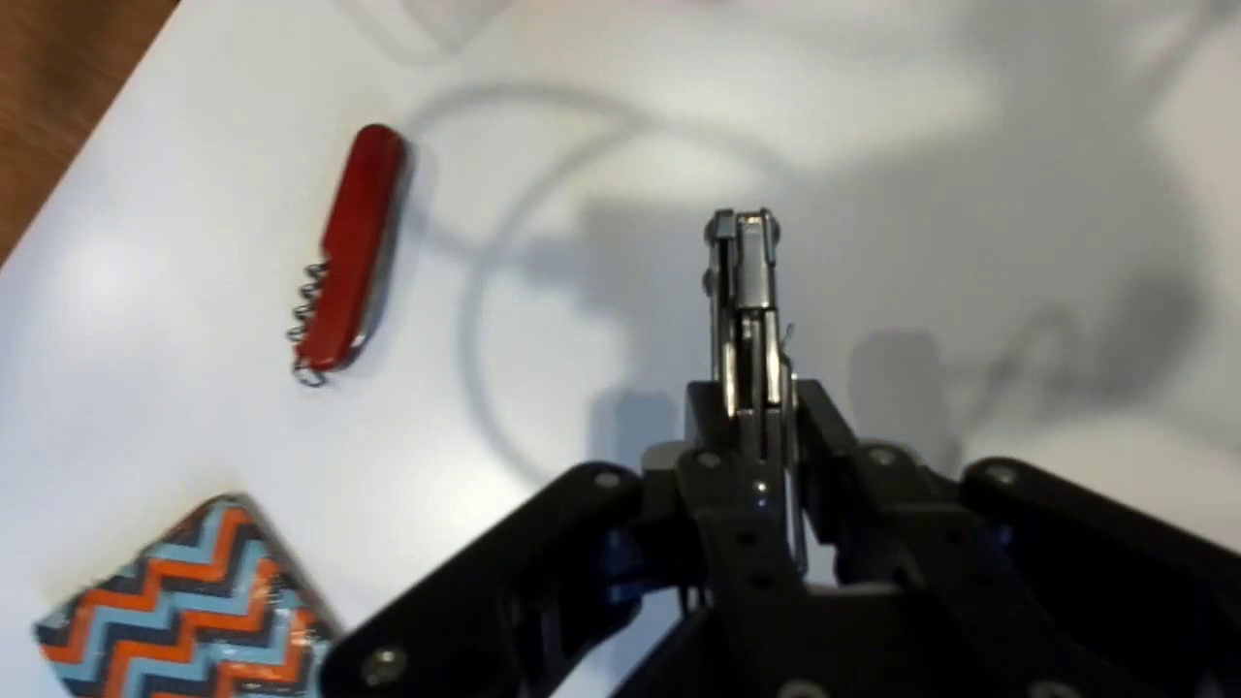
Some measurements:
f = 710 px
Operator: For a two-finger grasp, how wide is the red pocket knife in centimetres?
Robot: 2.6
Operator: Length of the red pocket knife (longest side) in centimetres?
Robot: 9.9
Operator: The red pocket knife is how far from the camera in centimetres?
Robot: 25.4
